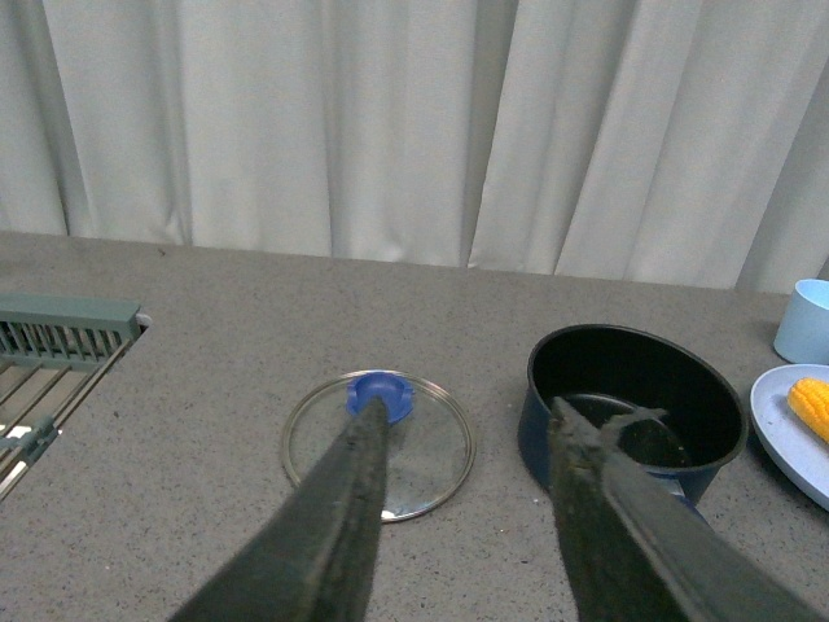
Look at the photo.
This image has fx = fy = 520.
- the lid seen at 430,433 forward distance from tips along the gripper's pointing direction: 279 mm.
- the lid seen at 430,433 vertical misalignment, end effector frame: Down by 261 mm.
